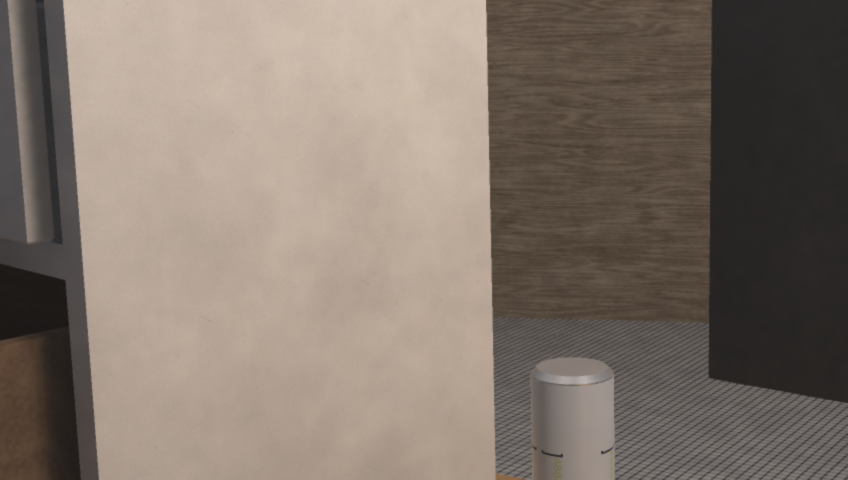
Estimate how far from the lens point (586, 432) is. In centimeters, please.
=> 87.0
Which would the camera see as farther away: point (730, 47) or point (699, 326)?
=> point (699, 326)
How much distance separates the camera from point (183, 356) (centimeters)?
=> 58.7
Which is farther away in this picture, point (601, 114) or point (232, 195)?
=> point (601, 114)
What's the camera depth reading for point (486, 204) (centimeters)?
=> 70.9
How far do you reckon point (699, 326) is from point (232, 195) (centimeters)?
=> 355.4
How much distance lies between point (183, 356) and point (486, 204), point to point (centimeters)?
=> 19.3
